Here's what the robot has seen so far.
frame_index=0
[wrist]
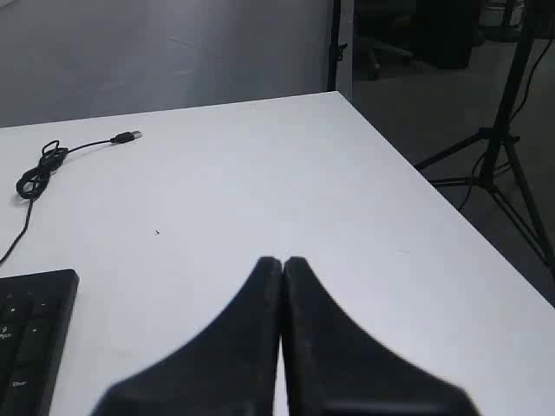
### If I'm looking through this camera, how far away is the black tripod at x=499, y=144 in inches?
43.3 inches

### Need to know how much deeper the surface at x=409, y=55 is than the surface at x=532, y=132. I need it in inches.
27.5 inches

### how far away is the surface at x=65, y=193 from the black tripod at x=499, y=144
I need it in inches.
40.8 inches

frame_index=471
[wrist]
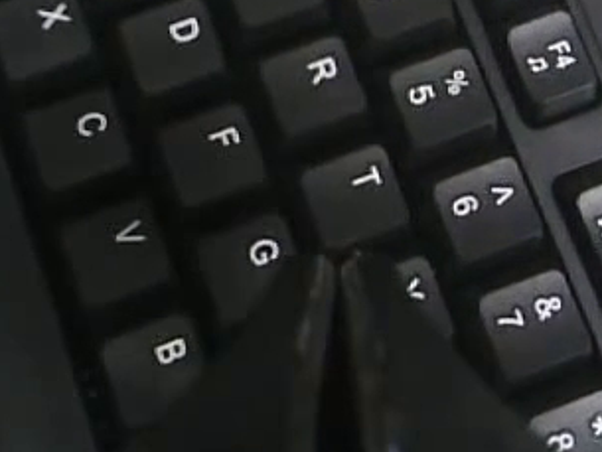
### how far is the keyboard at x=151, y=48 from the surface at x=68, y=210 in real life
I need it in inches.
1.1 inches

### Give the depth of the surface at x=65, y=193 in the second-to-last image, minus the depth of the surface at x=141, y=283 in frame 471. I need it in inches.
10.8 inches

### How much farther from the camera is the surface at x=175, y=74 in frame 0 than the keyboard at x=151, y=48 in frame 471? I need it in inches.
29.5 inches

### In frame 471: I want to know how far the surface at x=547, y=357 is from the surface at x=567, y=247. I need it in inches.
0.7 inches

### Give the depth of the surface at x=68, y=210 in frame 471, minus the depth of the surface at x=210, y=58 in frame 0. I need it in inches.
-29.9 inches

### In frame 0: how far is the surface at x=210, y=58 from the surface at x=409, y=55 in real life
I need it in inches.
79.7 inches

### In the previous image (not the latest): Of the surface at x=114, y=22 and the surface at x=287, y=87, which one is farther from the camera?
The surface at x=287, y=87

